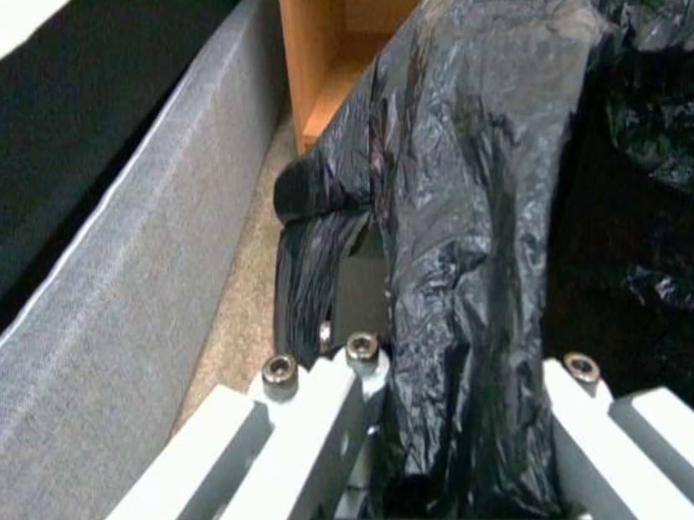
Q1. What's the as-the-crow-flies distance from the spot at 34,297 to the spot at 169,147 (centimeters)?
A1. approx 16.6 cm

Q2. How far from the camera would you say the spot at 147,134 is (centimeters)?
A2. I'd say 44.0 cm.

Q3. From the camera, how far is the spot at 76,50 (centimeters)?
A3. It's roughly 34.2 cm from the lens.

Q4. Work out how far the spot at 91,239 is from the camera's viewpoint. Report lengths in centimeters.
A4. It's 35.5 cm away.

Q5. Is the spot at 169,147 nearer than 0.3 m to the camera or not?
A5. no

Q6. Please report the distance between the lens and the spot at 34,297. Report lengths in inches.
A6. That's 12.5 in.

